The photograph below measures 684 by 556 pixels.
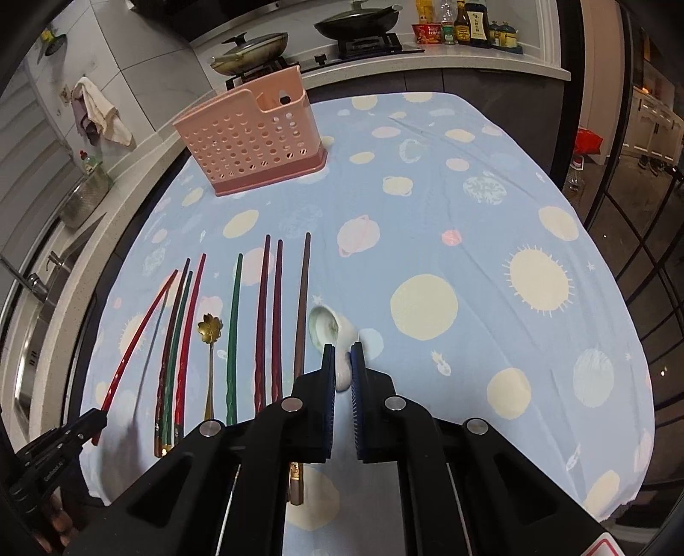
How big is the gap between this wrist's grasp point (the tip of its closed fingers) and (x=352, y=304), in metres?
0.083

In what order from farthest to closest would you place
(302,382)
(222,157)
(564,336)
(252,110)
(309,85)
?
1. (309,85)
2. (222,157)
3. (252,110)
4. (564,336)
5. (302,382)

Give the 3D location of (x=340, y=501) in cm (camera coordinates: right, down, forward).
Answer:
(-0.2, 13.6, 12.8)

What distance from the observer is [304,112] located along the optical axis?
0.895ft

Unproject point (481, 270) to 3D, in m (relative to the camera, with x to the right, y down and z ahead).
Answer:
(0.113, -0.014, 0.197)

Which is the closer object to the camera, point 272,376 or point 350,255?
point 272,376

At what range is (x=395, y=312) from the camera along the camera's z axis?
0.196m

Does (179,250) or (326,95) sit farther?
(326,95)

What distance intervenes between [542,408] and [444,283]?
0.123 m

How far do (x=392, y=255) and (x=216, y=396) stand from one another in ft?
0.630

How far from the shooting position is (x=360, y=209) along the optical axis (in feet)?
0.873

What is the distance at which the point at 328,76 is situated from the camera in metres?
0.567

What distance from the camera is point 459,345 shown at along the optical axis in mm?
170

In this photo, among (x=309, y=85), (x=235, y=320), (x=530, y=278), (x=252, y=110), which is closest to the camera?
(x=530, y=278)

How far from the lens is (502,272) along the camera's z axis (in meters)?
0.191

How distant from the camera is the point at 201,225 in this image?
0.335m

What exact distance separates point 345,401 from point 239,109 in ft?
1.083

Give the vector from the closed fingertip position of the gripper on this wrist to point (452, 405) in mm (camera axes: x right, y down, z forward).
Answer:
(69, 39, 19)

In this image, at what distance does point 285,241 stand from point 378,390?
0.210 m

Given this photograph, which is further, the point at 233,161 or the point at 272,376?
the point at 233,161

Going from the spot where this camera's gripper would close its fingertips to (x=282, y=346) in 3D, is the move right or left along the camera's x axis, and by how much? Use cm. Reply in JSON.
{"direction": "left", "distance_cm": 4.9}

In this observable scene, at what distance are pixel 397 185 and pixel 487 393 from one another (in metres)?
0.227

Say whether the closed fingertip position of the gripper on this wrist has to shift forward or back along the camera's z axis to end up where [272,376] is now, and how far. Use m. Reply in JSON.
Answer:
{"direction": "forward", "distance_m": 0.060}

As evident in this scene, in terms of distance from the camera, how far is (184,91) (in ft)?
2.407

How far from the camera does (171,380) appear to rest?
0.679 feet

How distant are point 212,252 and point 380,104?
40.6 cm

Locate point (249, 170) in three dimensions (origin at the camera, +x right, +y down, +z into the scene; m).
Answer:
(-0.133, -0.165, 0.332)
